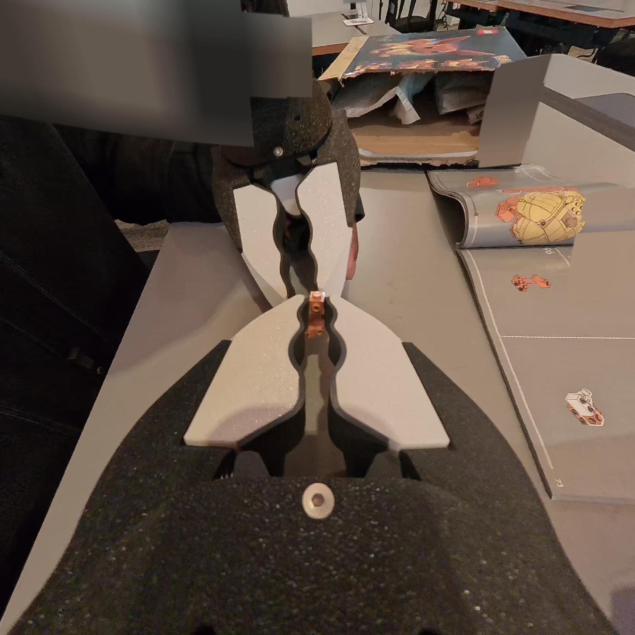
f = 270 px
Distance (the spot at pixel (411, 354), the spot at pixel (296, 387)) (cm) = 4.1
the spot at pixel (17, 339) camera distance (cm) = 15.6
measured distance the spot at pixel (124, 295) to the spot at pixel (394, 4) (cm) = 459.4
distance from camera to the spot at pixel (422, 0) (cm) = 345.6
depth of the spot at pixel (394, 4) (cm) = 301.0
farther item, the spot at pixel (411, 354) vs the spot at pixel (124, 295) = spot at pixel (124, 295)
